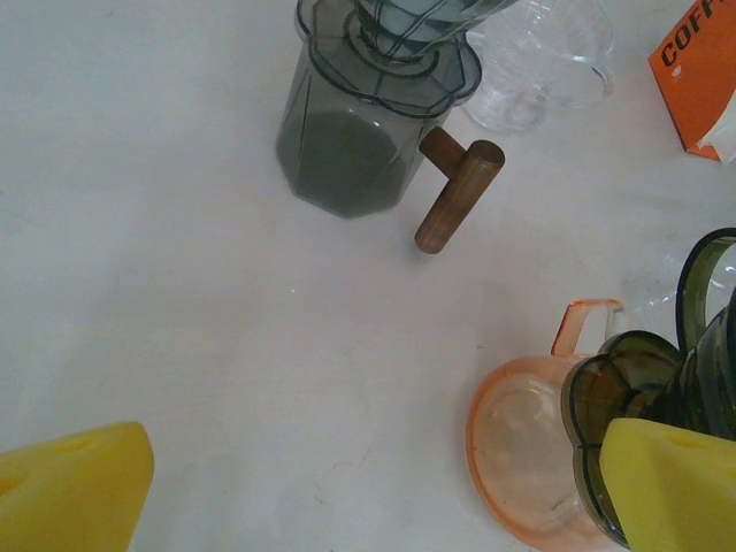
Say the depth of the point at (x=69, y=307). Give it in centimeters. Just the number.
22.3
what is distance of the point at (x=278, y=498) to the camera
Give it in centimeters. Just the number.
21.8
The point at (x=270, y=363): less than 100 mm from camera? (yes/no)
no
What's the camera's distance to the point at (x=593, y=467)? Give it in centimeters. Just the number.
17.3
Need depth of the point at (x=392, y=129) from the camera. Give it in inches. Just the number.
8.7
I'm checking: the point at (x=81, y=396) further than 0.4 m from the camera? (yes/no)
no
